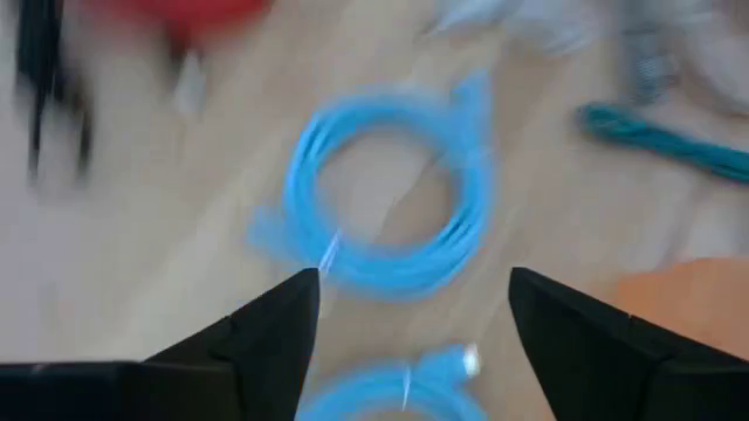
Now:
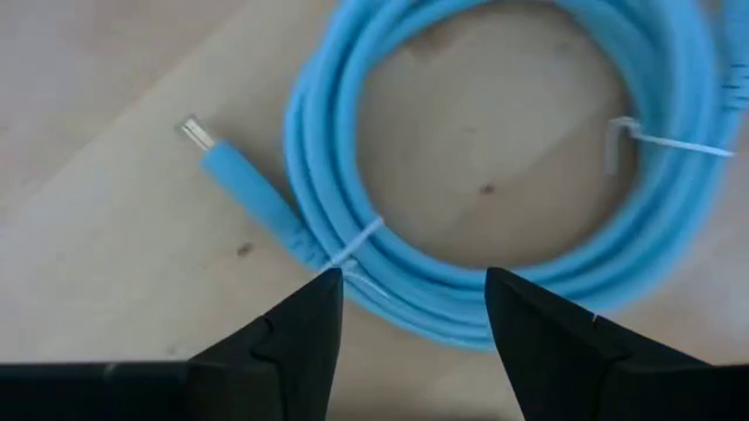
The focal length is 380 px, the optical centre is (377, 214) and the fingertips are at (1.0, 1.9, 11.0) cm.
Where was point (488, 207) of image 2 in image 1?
[395, 215]
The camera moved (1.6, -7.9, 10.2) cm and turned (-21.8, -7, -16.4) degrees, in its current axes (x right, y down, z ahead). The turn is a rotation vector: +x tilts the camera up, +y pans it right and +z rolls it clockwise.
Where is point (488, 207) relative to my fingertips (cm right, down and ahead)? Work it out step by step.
Same point in image 1: (395, 215)
Lens distortion: small
Corrected for the turn = (395, 215) rotated by (21.8, 7, 16.4) degrees = (466, 77)
Disparity in y = 77 − 207 = -130 px
Pixels from centre = 77 − 214 = -137 px
Depth = (focal length × move down − pixels from centre × move ahead) / disparity = (380 × (-7.9) − (-137) × 10.2) / (-130) = (-3002 − (-1397.4)) / (-130) = -1604.6 / (-130) = 12.3 cm
Right of the camera = (x − centre x) × depth / focal length = (488 − 377) × 12.3 / 380 = 3.6 cm
Down from the camera = (y − centre y) × depth / focal length = (207 − 214) × 12.3 / 380 = -0.2 cm
Offset = (right, down, depth) − fingertips = (3.6, -0.2, 12.3) − (1.0, 1.9, 11.0) = (2.6, -2.1, 1.3) cm
Between the fingers? no
